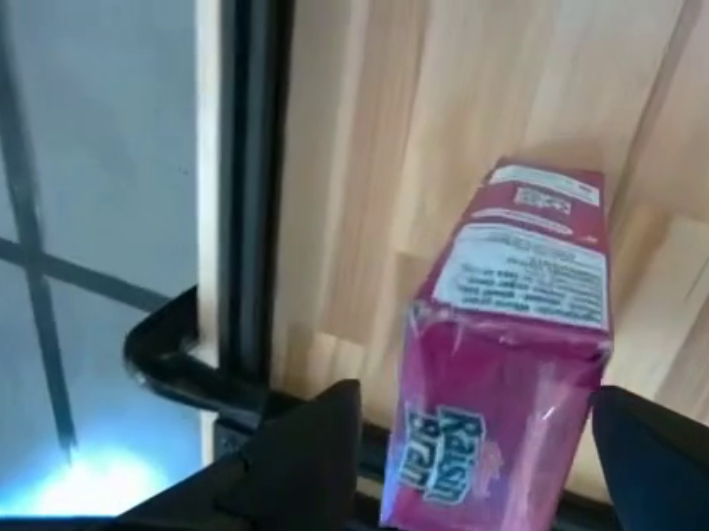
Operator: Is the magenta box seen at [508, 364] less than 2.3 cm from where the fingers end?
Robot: yes
